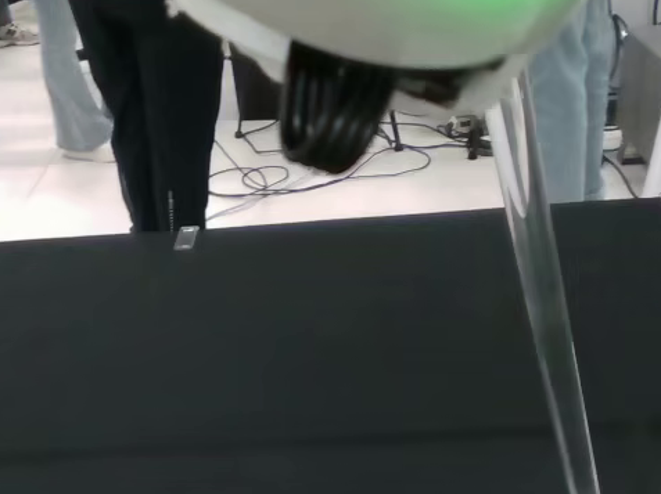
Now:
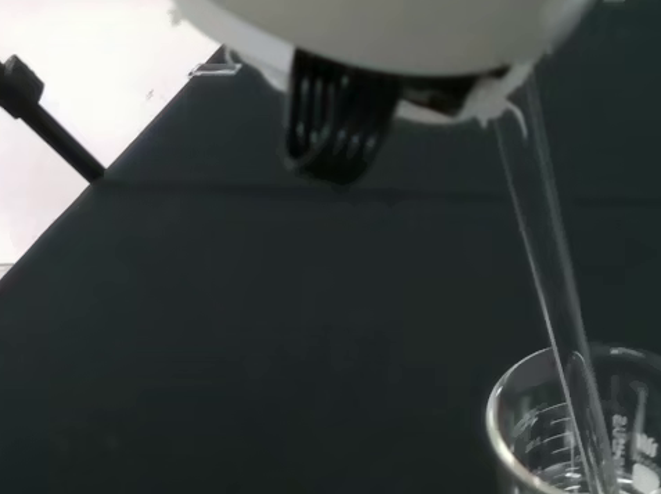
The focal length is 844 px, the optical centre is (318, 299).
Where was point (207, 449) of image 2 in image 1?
out of view
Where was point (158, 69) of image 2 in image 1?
out of view
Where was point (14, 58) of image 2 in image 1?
out of view
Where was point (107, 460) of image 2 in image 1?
out of view
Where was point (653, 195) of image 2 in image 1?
[193, 438]
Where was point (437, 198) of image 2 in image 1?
[16, 459]
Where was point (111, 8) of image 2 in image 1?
out of view
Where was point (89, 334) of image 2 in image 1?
out of view
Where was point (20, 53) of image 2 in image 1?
out of view
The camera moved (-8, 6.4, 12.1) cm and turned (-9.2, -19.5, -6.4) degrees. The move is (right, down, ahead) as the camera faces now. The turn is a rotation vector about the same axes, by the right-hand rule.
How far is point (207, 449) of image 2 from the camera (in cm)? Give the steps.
Match in image 1: out of view, so can't triangulate
Depth ≈ 41.4 cm
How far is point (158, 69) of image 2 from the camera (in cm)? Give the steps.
Match in image 1: out of view, so can't triangulate
Depth ≈ 254.1 cm
